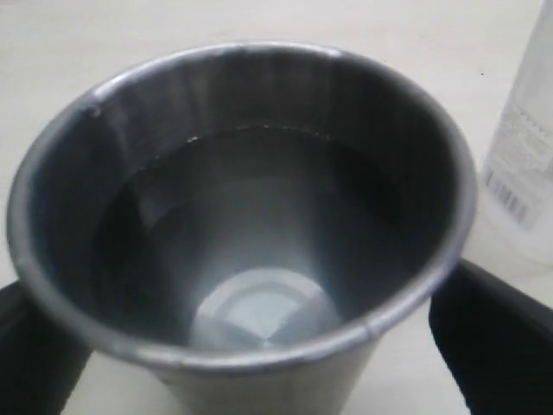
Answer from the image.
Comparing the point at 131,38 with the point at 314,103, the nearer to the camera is the point at 314,103.
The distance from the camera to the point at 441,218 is 8.0 centimetres.
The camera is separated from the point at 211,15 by 41.8 centimetres.
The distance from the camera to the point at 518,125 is 18.4 centimetres.
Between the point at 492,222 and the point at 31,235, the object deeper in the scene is the point at 492,222.
